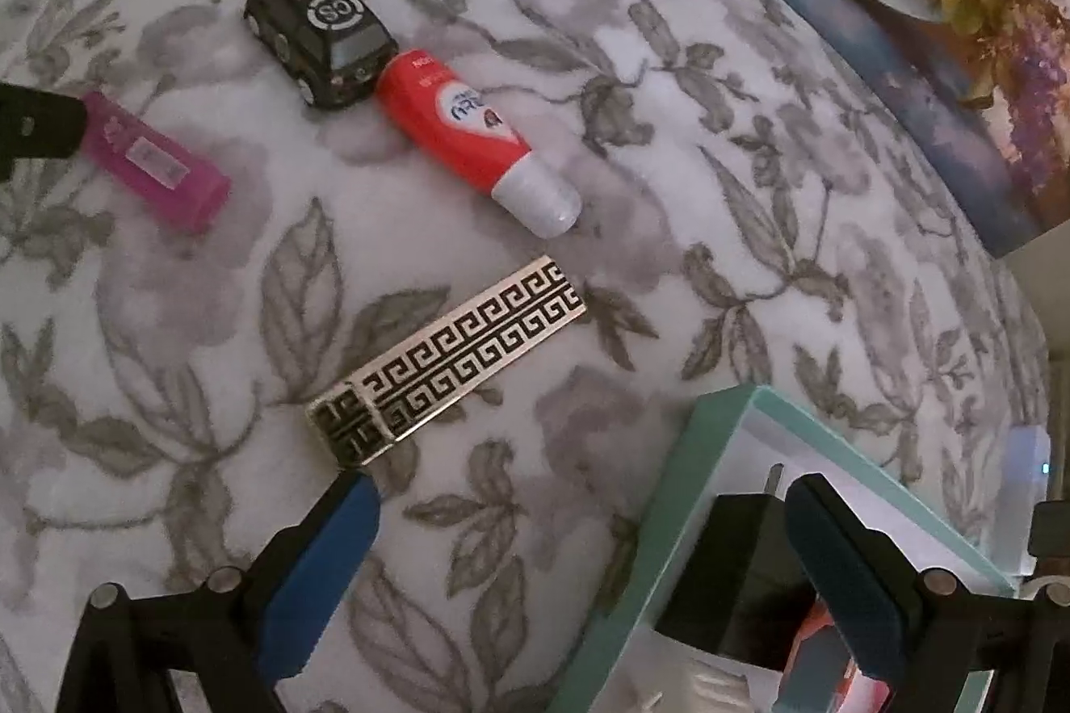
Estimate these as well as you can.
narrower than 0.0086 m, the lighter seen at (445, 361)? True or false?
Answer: False.
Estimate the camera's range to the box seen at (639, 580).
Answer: Roughly 11.8 cm from the viewpoint.
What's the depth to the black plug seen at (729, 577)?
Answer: The depth is 12.4 cm.
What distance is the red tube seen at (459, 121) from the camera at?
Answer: About 13.1 cm.
